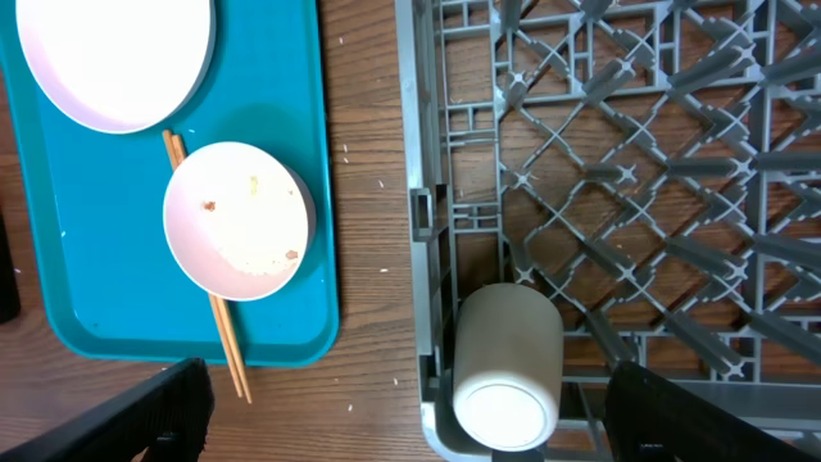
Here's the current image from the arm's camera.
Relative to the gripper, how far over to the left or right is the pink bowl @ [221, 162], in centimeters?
Left by 14.7cm
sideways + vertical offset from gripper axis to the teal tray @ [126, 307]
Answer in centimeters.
Left by 27.5cm, then down by 16.5cm
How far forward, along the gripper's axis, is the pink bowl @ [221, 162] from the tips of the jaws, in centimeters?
24.3cm
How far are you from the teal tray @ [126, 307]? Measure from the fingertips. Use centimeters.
41.3cm
